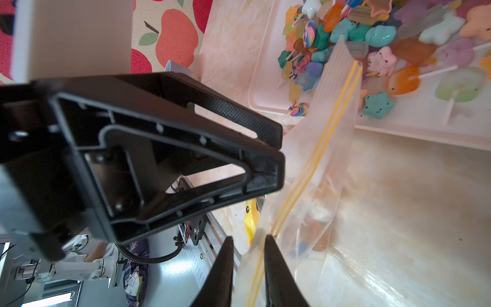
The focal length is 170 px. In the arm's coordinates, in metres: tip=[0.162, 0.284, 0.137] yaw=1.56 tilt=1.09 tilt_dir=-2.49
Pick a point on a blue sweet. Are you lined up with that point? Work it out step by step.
Blue sweet: at (381, 35)
Spot straight below the gripper: (343, 229)
Gap right in the image ≈ 0.068 m
Gap up in the image ≈ 0.153 m
Image right, in the arm's axes = (cos(yaw), sin(yaw)) = (cos(1.56), sin(1.56)) = (0.011, 1.000)
Image up, in the arm's axes = (-sin(yaw), cos(yaw)) = (-1.000, 0.011)
Move = gap right × image right + gap up × image up = 0.068 × (0.011, 1.000) + 0.153 × (-1.000, 0.011) = (-0.152, 0.070) m
New position = tip + move = (0.162, 0.284) + (-0.152, 0.070) = (0.010, 0.354) m
Length of the move = √((-0.152)² + 0.070²) = 0.167 m
Lined up (within 0.02 m)? 0.167 ≥ 0.02, so no
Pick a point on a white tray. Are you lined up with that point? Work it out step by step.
White tray: at (415, 118)
Spot straight below the gripper: (343, 229)
Gap right in the image ≈ 0.072 m
Gap up in the image ≈ 0.085 m
Image right, in the arm's axes = (cos(yaw), sin(yaw)) = (cos(1.56), sin(1.56)) = (0.011, 1.000)
Image up, in the arm's axes = (-sin(yaw), cos(yaw)) = (-1.000, 0.011)
Move = gap right × image right + gap up × image up = 0.072 × (0.011, 1.000) + 0.085 × (-1.000, 0.011) = (-0.084, 0.073) m
New position = tip + move = (0.162, 0.284) + (-0.084, 0.073) = (0.078, 0.357) m
Length of the move = √((-0.084)² + 0.073²) = 0.111 m
Lined up (within 0.02 m)? 0.111 ≥ 0.02, so no
